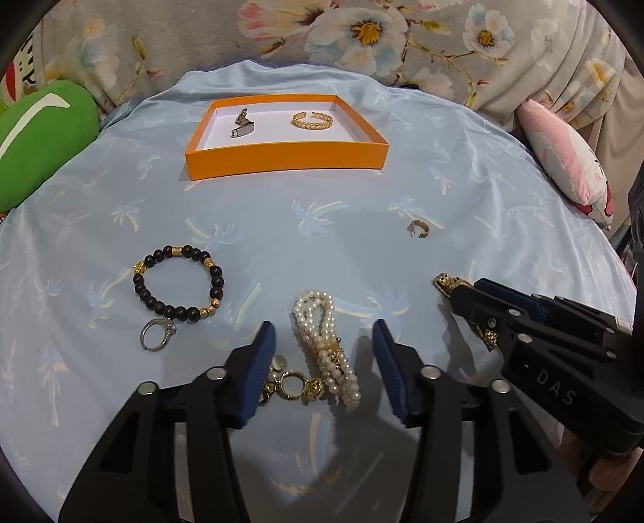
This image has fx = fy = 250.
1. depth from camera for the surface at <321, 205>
Relative to the camera, the surface at <321, 205> sits at a depth of 202 mm.
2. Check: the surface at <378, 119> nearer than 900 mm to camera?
yes
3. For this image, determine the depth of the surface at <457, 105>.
The depth at the surface at <457, 105> is 485 mm.
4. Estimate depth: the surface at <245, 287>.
The surface at <245, 287> lies at roughly 144 mm from the camera.
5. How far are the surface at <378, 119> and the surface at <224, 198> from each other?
The surface at <224, 198> lies at a distance from the surface at <378, 119> of about 291 mm.
